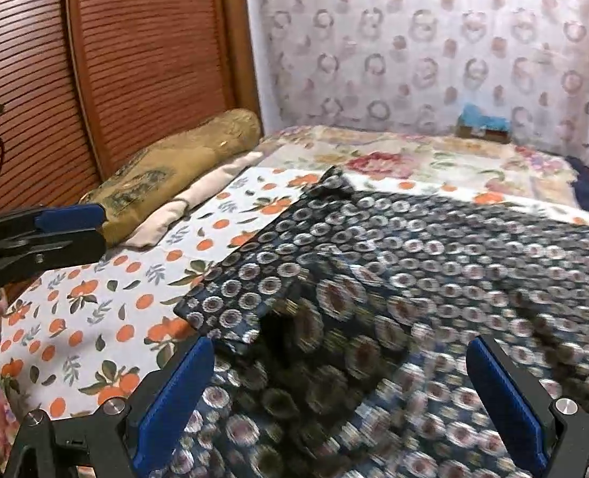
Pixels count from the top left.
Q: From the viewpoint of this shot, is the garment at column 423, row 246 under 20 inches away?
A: yes
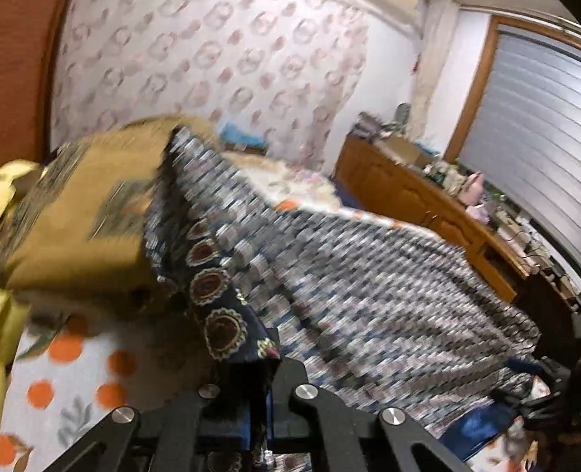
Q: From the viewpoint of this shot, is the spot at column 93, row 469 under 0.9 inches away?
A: no
